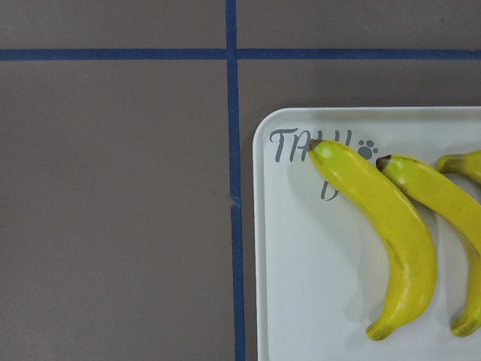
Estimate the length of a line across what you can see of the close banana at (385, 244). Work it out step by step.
True size ≈ 16.2 cm
Opposite edges: (356, 153), (410, 321)
Size in pixels = √((410 - 356)² + (321 - 153)²) = 176 px
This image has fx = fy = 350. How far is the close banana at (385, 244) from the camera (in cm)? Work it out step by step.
Distance from the camera = focal length × true size / size in pixels = 350 × 16.2 / 176 = 32.2 cm
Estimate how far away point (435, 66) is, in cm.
33.8
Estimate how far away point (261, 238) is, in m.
0.326
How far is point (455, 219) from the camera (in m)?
0.321
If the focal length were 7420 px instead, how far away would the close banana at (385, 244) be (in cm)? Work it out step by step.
Distance from the camera = focal length × true size / size in pixels = 7420 × 16.2 / 176 = 683.0 cm
